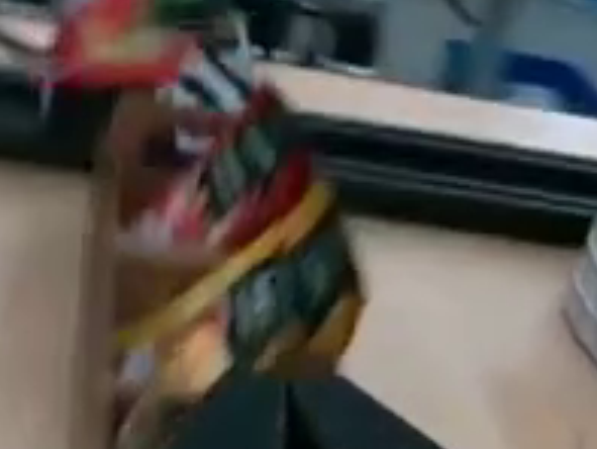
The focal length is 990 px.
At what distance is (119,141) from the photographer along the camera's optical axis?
38.3cm

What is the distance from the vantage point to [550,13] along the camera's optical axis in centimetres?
371.0

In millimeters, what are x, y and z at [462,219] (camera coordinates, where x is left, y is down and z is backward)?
(-79, -2, -500)

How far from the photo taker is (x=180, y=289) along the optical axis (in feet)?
1.04

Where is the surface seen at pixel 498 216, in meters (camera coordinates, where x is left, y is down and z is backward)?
(-0.097, -0.004, -0.503)

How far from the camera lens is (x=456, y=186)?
19.83 inches

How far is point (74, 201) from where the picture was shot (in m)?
0.43

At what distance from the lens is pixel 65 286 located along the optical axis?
1.238 feet

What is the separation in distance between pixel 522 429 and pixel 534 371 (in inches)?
1.63

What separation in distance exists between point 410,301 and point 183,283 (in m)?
0.14

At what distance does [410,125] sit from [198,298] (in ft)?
0.95

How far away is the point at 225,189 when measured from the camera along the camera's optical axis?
348 mm

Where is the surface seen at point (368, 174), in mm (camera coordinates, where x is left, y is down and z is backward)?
(-32, -24, -490)

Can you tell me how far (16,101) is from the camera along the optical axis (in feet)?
1.49

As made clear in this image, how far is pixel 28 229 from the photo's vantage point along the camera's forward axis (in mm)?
406
